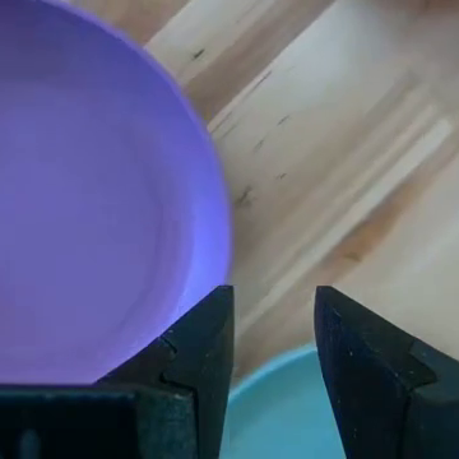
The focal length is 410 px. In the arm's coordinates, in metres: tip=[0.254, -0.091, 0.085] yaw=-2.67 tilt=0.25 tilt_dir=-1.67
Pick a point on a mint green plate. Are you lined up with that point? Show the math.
Mint green plate: pixel (272, 407)
Going straight down, the gripper lands at: (236, 244)
Gap right in the picture ≈ 0.018 m
Gap up in the picture ≈ -0.088 m
Picture right, in the arm's axes = (cos(yaw), sin(yaw)) = (cos(-2.67), sin(-2.67)) = (-0.891, -0.454)
Picture up, in the arm's axes = (-sin(yaw), cos(yaw)) = (0.454, -0.891)
Move = gap right × picture right + gap up × picture up = 0.018 × (-0.891, -0.454) + (-0.088) × (0.454, -0.891) = (-0.056, 0.070) m
New position = tip + move = (0.254, -0.091) + (-0.056, 0.070) = (0.198, -0.021) m
Distance to move = √((-0.056)² + 0.070²) = 0.090 m
Lined up (within 0.02 m)? 0.090 ≥ 0.02, so no
